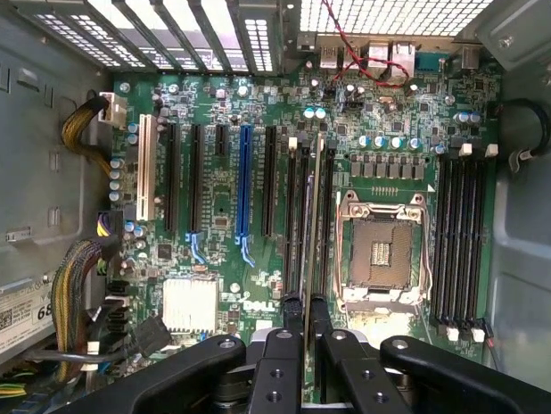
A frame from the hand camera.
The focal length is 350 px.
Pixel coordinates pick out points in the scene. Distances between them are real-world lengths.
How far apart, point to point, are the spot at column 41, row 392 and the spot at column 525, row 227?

Roughly 363 mm in a straight line.

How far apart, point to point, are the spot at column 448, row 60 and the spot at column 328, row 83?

Roughly 97 mm in a straight line.

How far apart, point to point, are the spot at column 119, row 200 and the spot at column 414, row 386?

Roughly 269 mm in a straight line.

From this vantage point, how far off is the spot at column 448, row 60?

Looks like 278 mm.

